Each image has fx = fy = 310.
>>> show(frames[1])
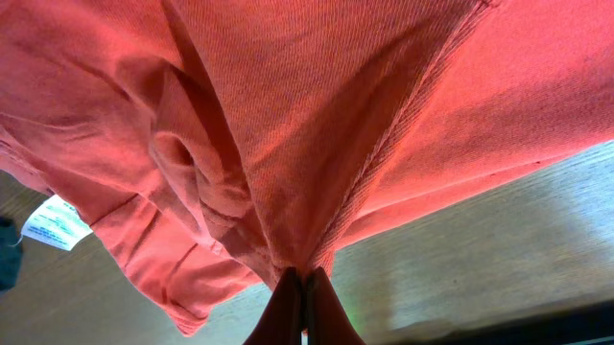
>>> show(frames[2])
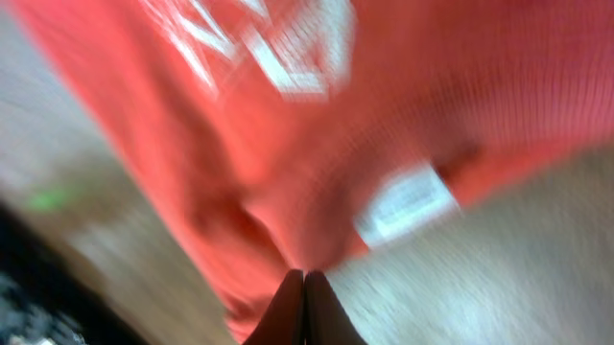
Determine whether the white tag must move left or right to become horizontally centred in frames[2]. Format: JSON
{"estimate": "left"}
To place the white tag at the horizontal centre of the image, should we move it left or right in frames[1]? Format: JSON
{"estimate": "right"}
